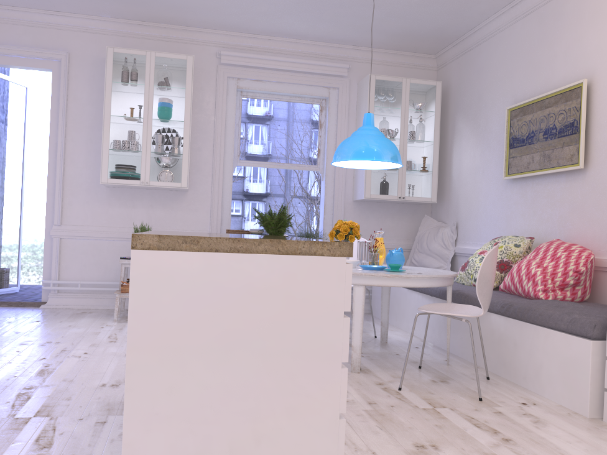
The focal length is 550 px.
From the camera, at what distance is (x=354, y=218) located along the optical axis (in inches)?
242

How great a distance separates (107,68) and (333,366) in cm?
448

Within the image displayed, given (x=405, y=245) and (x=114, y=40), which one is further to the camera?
(x=405, y=245)

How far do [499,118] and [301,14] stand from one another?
6.86 ft

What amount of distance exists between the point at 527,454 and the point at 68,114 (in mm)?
5056

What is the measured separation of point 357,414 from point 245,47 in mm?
4375

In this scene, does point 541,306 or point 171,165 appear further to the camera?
point 171,165

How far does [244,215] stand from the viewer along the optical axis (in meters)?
9.23

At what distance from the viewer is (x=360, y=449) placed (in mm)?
2225

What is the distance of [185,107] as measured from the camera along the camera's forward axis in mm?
5366

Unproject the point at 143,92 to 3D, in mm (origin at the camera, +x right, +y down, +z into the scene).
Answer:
(-1532, -1299, 5283)

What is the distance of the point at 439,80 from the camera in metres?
6.29

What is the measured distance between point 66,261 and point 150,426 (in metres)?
4.40

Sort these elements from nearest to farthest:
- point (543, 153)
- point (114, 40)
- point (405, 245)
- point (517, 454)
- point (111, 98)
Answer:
point (517, 454), point (543, 153), point (111, 98), point (114, 40), point (405, 245)

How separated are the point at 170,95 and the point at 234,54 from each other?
87 cm

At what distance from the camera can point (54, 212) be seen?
548 cm

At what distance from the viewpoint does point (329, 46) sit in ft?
19.8

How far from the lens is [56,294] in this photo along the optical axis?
5.49m

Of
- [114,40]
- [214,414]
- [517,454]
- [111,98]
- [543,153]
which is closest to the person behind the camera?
[214,414]

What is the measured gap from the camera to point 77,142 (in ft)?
18.1

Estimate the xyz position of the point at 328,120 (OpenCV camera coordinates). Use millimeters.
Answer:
(279, -1181, 6115)

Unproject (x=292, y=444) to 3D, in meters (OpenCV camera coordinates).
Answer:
(-0.03, 0.65, 1.65)

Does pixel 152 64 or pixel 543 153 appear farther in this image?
pixel 152 64
